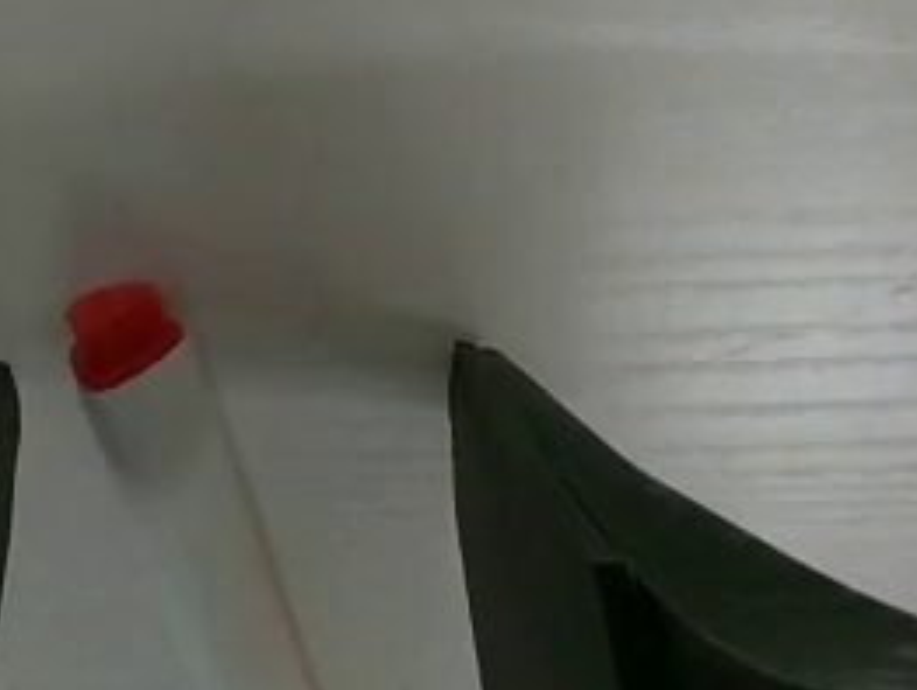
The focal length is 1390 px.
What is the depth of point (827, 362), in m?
0.147
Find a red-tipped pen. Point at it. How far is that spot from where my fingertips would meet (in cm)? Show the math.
Where the fingertips would meet: pixel (231, 382), depth ≈ 14.9 cm
Red-tipped pen: pixel (204, 579), depth ≈ 16.3 cm
Forward = object depth - fingertip depth = 16.3 - 14.9 = 1.4 cm
Right of the fingertips ≈ -0.4 cm
Down from the fingertips ≈ 2.5 cm
Total distance = √(forward² + right² + down²) = √(1.4² + (-0.4)² + 2.5²) = 2.9 cm
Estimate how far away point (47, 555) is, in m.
0.164
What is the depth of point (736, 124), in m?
0.137
